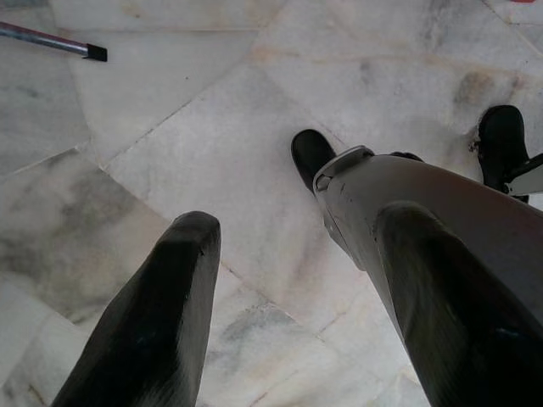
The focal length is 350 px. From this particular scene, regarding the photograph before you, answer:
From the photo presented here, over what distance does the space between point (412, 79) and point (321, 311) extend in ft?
1.526

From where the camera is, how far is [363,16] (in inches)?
22.97

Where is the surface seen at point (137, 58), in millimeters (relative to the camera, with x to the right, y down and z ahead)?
(-238, -254, 593)

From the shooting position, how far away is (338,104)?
0.611m

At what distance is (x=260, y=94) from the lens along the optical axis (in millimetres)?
606

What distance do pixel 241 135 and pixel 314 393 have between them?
0.558 metres

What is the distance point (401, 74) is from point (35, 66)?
0.640 m

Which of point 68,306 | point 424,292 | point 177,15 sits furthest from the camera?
point 68,306

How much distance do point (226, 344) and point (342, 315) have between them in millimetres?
243

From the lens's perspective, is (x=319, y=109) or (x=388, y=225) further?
(x=319, y=109)

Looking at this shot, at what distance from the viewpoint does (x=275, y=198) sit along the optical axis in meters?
0.643

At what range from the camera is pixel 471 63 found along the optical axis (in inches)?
23.58

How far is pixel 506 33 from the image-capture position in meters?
0.590

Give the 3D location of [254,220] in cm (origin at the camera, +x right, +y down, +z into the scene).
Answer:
(-3.8, 2.7, 65.1)

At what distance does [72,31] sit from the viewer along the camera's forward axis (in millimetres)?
586

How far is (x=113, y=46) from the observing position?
590 millimetres

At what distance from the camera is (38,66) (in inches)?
23.52

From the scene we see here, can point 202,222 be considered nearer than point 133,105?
Yes

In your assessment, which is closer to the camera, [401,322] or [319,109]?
[401,322]

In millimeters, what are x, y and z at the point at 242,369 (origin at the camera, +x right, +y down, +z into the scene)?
(-70, 343, 723)

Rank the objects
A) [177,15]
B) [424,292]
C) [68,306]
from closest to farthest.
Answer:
[424,292], [177,15], [68,306]

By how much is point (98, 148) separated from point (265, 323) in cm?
46.0

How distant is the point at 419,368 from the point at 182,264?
0.059 metres
